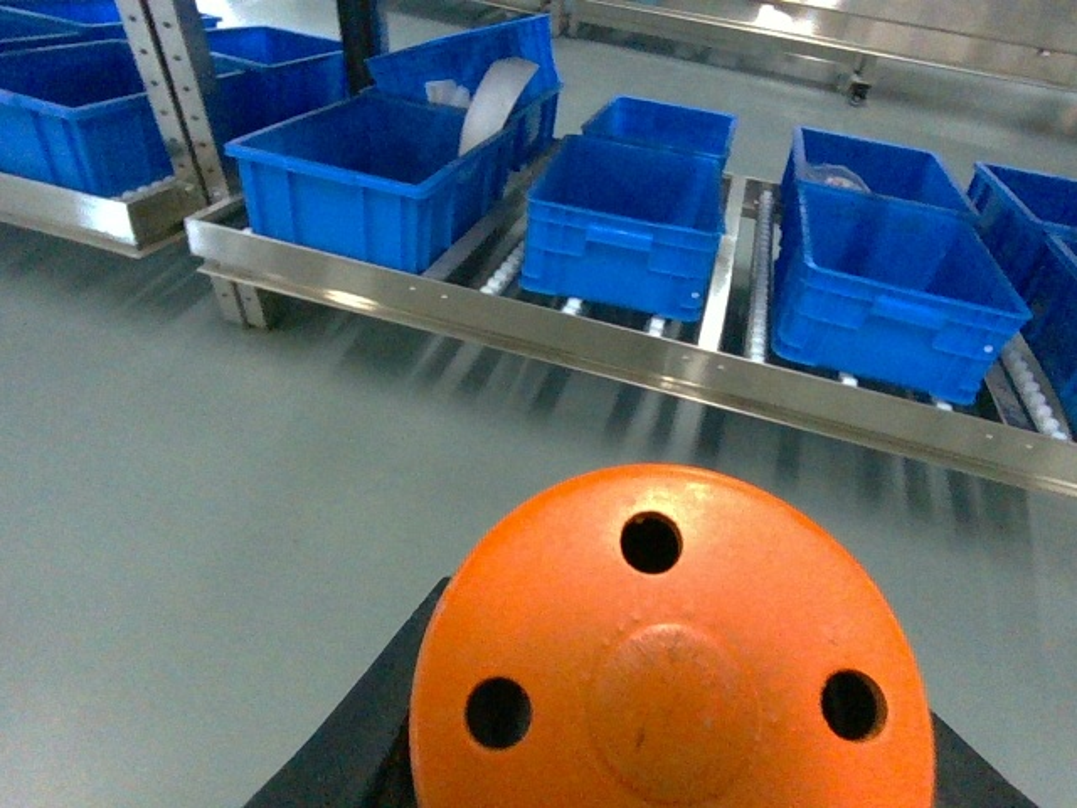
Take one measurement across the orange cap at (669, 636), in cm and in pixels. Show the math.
Real size ≈ 5.1 cm
Opposite edges: (424, 636), (904, 636)
Apparent size = 904 − 424 = 480 px
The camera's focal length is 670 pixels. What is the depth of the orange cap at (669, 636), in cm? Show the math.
Distance = focal length × real size ÷ apparent size = 670 × 5.1 ÷ 480 = 7.1 cm
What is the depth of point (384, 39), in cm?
171.5
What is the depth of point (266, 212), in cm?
115.8
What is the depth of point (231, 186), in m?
1.308
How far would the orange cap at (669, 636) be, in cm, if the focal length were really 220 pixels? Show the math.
Distance = focal length × real size ÷ apparent size = 220 × 5.1 ÷ 480 = 2.3 cm
